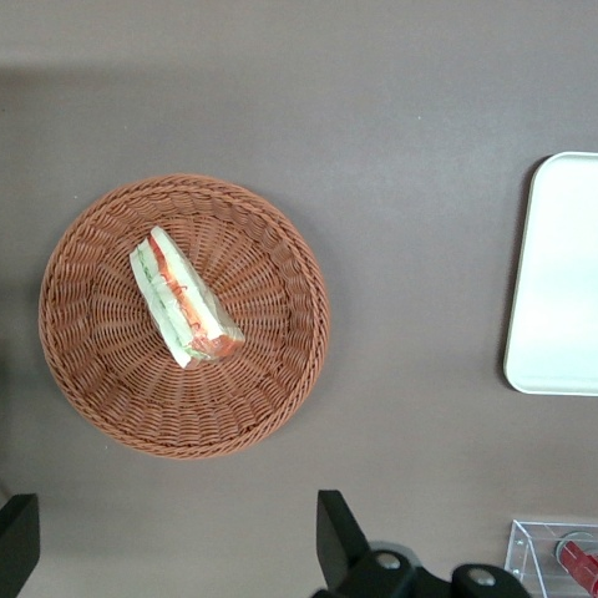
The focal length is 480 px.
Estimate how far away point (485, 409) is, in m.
0.564
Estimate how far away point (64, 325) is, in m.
0.503
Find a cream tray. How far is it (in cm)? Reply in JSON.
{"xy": [581, 274], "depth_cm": 53.3}
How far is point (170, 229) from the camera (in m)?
0.511
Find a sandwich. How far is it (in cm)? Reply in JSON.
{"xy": [181, 299], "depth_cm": 43.4}
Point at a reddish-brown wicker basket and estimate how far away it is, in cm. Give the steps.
Pixel: (95, 375)
Opposite edges: (39, 317), (328, 317)
Span in pixels = 328 - 39 = 289 px
Real span ~ 29.1 cm
Depth = focal length * real span / span in pixels = 480 * 29.1 / 289 = 48.3 cm
